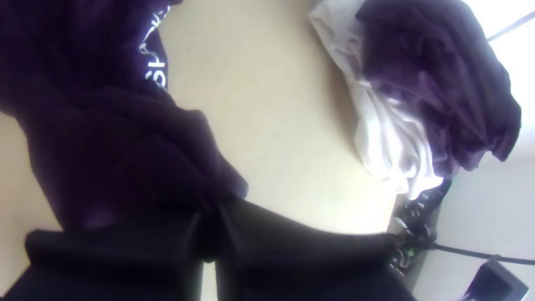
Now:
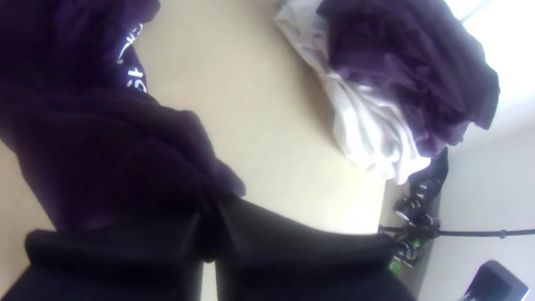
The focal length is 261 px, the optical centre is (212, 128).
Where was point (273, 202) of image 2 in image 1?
[288, 204]
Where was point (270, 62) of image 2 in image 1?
[300, 60]
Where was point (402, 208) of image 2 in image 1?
[401, 215]
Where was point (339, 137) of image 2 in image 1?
[360, 146]
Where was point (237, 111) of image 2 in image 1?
[262, 108]
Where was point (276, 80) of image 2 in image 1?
[304, 80]
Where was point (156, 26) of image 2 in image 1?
[185, 11]
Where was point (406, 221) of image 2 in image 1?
[404, 228]
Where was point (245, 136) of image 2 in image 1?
[268, 135]
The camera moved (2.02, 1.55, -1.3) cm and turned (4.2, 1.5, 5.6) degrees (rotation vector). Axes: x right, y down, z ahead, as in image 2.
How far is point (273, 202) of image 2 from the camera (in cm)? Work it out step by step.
Same point in image 1: (288, 204)
Lens distortion: too large to triangulate
Depth by eye ≈ 31.6 cm
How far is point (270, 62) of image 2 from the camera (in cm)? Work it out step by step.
Same point in image 1: (300, 60)
Lens distortion: too large to triangulate
Depth by eye ≈ 36.4 cm
